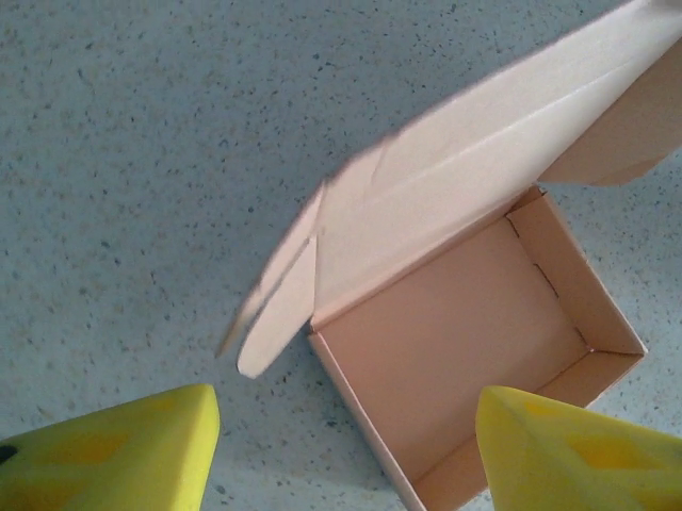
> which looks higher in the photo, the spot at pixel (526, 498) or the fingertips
the fingertips
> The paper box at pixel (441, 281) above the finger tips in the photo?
yes
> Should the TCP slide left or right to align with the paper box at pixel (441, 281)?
right
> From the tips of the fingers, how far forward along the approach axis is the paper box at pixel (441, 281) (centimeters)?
~14.8 cm
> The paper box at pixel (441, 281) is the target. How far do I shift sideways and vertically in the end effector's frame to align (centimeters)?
right 5.6 cm, down 5.4 cm
